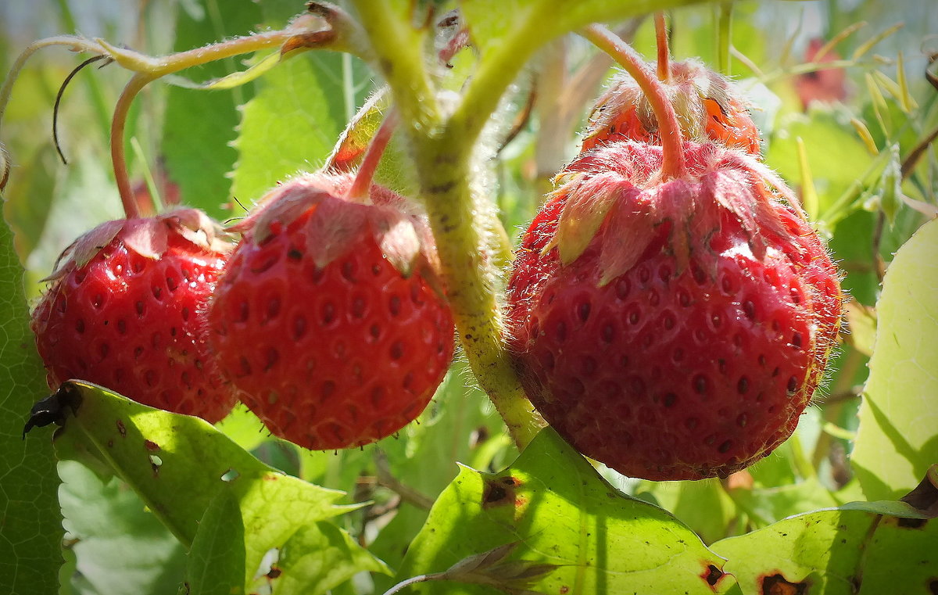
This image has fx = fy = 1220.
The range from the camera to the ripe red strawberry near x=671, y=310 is 1.9 inches.
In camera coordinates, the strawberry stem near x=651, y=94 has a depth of 2.0 inches.
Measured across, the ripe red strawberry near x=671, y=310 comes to 0.6 inches.
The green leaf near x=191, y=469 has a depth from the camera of 2.2 inches.
